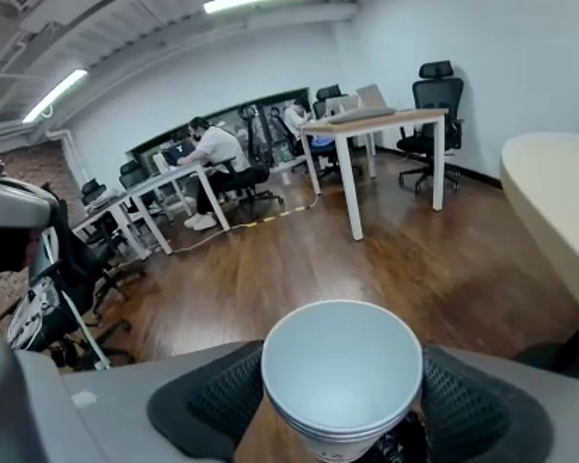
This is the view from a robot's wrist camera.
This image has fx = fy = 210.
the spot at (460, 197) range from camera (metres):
1.287
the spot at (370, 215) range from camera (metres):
1.475
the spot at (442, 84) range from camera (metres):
1.303
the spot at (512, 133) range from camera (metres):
0.925
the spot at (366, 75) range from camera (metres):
2.451
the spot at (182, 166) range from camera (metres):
1.761
